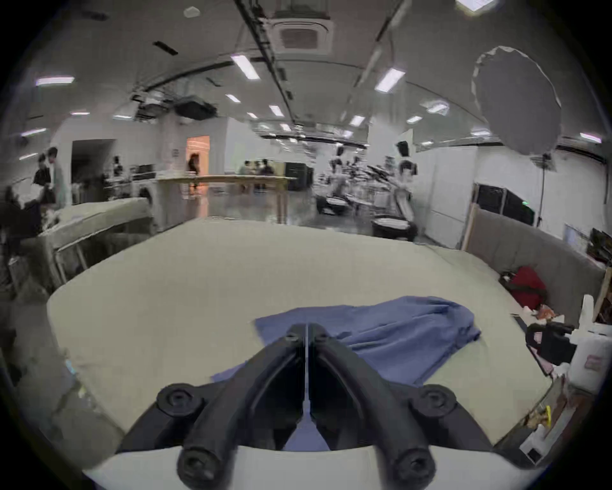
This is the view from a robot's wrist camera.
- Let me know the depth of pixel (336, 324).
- around 37.1 centimetres
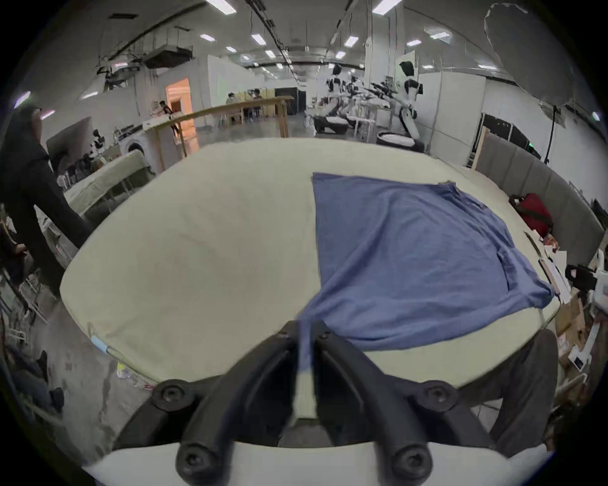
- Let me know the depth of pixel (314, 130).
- around 337.0 centimetres
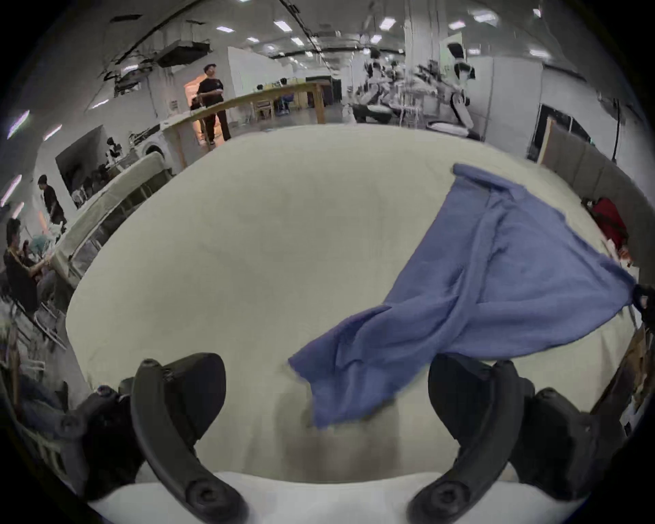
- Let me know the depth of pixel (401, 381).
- around 11.6 centimetres
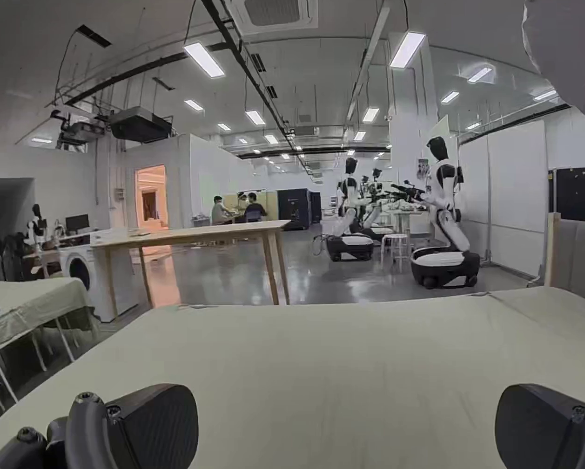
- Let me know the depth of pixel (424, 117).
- around 529.2 centimetres
